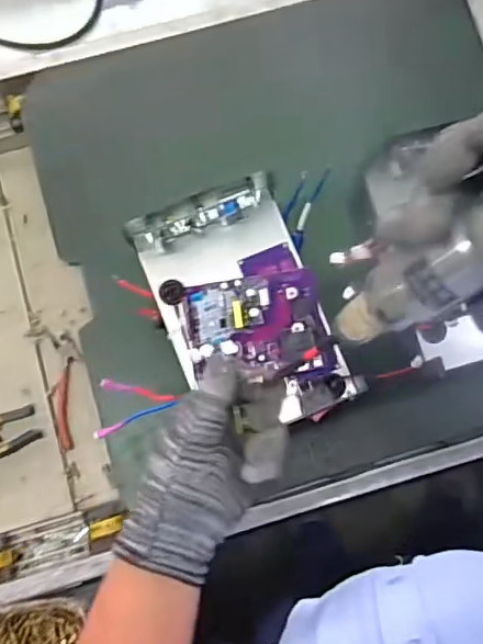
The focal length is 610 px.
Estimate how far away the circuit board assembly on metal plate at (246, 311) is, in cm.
58.9
